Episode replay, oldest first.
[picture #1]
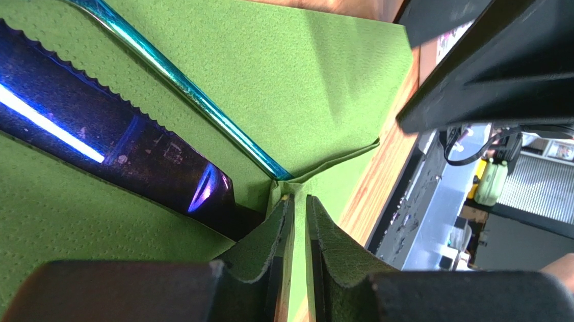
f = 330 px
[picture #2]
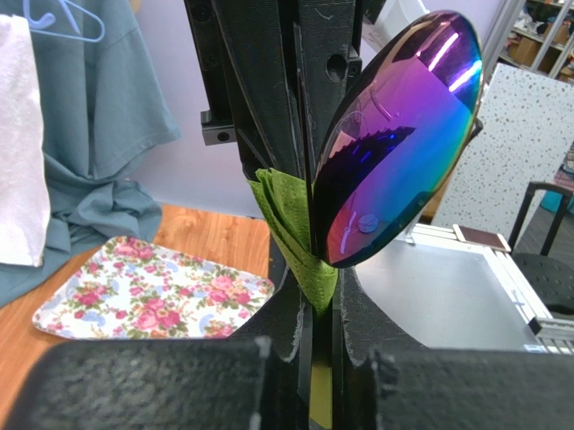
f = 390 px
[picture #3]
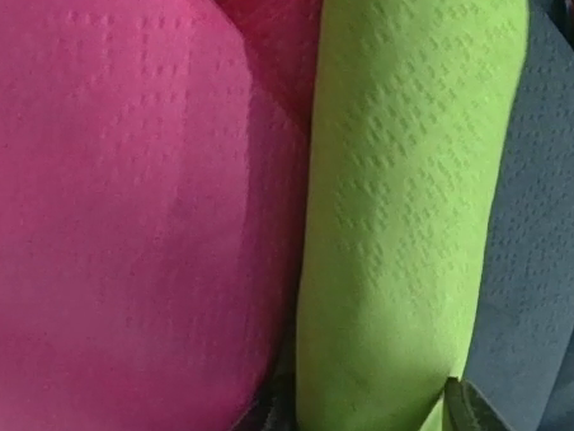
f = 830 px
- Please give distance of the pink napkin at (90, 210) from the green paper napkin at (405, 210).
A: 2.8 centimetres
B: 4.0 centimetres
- B
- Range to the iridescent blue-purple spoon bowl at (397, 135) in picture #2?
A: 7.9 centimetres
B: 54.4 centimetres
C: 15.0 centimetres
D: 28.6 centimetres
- A
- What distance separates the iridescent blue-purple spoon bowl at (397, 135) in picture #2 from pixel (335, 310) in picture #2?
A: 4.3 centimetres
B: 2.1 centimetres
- A
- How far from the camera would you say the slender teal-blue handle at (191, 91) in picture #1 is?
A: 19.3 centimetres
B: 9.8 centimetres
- B
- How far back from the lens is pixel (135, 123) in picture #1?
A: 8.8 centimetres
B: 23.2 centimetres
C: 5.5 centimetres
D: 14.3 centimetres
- A
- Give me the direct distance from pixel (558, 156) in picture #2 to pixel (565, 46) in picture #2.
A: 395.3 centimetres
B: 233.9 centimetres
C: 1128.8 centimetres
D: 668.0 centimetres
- B
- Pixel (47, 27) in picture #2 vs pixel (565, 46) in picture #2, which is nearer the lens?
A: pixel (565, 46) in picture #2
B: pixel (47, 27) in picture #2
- B
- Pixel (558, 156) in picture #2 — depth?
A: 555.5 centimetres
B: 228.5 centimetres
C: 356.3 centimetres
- B
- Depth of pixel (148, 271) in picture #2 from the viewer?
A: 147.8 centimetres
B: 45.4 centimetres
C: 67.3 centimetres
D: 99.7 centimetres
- C
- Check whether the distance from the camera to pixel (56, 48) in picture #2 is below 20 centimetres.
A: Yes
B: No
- B
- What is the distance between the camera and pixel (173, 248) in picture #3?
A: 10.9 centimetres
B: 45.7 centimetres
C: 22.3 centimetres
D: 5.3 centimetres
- A
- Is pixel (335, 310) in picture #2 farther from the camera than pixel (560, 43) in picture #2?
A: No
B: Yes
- A
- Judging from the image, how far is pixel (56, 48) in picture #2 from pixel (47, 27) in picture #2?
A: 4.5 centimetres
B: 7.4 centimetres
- A
